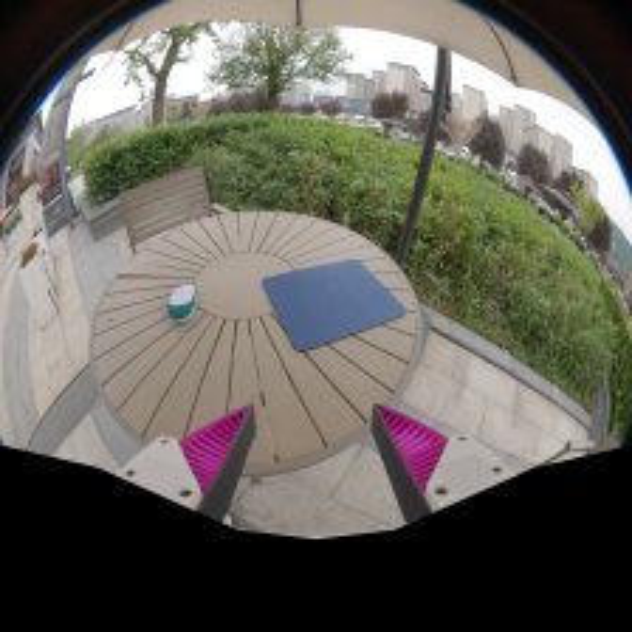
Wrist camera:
How far off is the round bench at <170, 362> from the wooden bench at <165, 204>, in millimetres?
=> 972
How far off is the spot at <314, 325> from the dark pole at <424, 156>, in millimetres?
=> 800
How far off is the green hedge at <339, 170> from the blue mat at <334, 300>, in millimetres?
=> 1683
How far off is the spot at <517, 356> from the round wooden tabletop at <198, 354>, in millimetres?
=> 2019
How far off is the spot at <464, 339> from the spot at <523, 317>, in millimetres?
=> 548
How far off is the spot at <331, 179> from the spot at <215, 286>, in millimetres?
=> 1682
